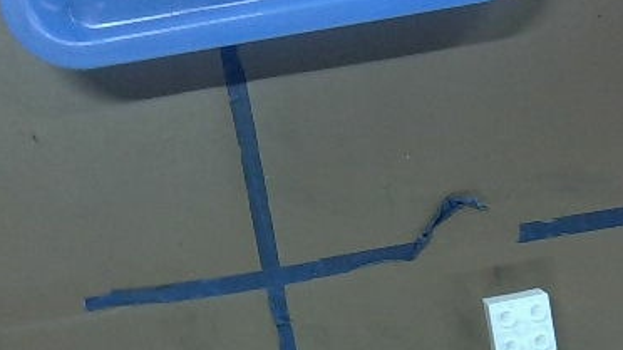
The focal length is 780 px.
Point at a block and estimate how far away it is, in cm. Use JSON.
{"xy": [516, 317], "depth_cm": 40.1}
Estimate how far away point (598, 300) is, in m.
0.424
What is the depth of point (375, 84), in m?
0.408
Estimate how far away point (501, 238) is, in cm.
41.9
